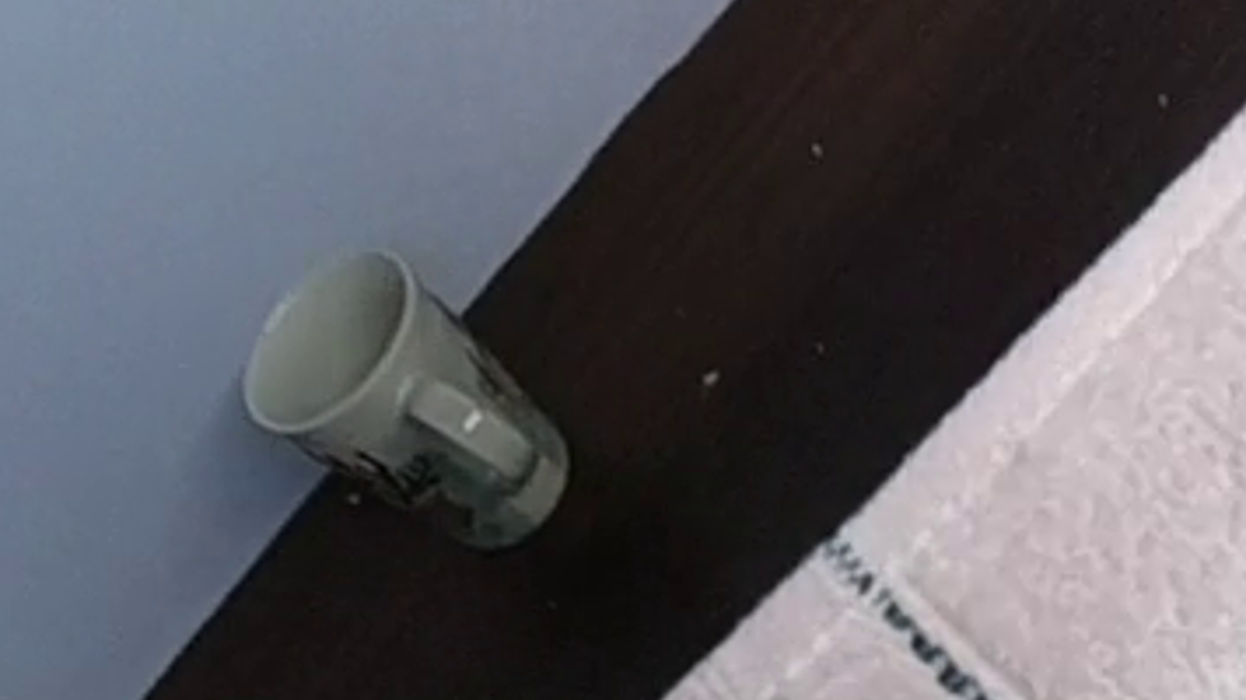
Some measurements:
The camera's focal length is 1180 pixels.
Give me a length estimate for the mug at x=411, y=365. I need it in inches. A rough figure will do. Answer in a sentence. Answer: Along its longest axis, the mug at x=411, y=365 measures 6 inches.
Tell me if the mug at x=411, y=365 would slide into a 2 inches opening without touching the sides. (yes/no) Answer: no
